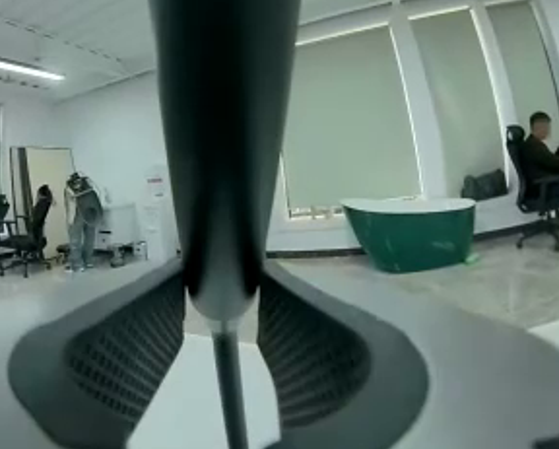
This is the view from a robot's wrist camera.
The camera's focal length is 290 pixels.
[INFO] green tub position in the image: column 418, row 228
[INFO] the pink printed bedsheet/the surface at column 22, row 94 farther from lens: Not in this picture
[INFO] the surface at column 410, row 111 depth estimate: 3.30 m
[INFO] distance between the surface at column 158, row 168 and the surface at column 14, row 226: 2.47 m
